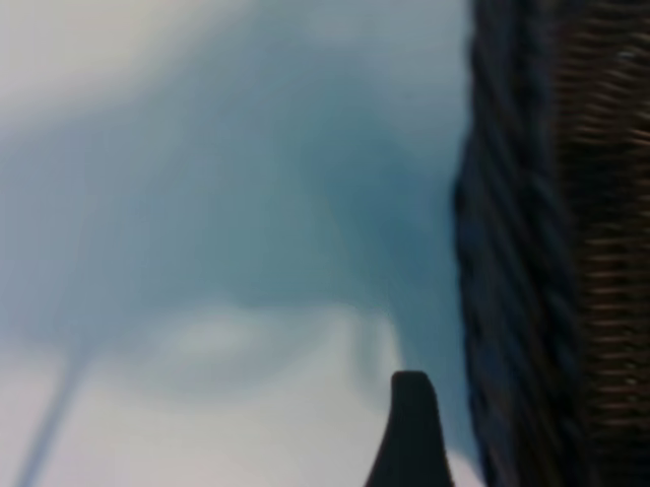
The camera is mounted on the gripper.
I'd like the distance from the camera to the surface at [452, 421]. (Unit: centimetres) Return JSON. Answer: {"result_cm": 21.9}
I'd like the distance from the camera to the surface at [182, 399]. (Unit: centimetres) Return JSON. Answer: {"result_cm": 19.1}
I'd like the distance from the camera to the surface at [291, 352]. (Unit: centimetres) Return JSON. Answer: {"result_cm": 20.2}
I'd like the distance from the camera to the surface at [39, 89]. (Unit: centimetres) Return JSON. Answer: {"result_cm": 18.6}
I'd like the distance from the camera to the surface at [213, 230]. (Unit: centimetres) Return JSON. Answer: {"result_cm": 19.8}
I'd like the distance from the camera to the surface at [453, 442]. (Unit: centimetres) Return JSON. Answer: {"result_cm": 21.8}
